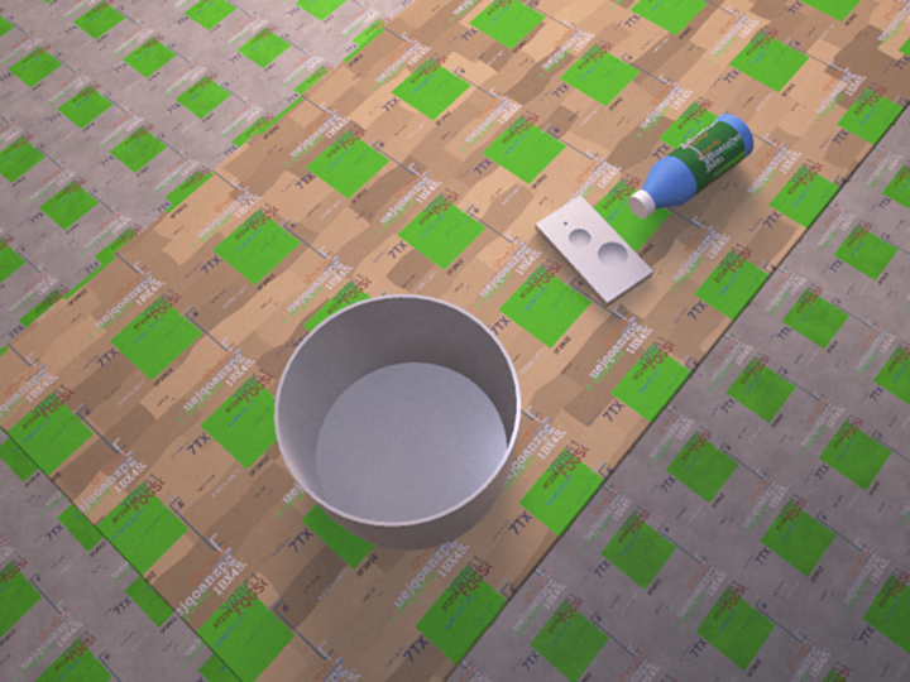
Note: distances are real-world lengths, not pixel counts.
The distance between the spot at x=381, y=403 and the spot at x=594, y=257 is 12 in.
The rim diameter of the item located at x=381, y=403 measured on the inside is 8 in.
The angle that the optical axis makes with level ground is 65 deg.
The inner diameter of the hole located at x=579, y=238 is 1 in.
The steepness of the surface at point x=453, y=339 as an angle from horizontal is 88 deg.
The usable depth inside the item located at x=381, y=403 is 6 in.
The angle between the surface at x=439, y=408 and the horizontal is 0 deg.
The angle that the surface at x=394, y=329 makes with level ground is 88 deg.
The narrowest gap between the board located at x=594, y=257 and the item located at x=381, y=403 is 7 in.
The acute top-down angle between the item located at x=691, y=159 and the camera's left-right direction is 39 deg.
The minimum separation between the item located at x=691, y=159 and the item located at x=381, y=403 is 11 in.
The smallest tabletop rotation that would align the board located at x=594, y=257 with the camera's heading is 30 deg.
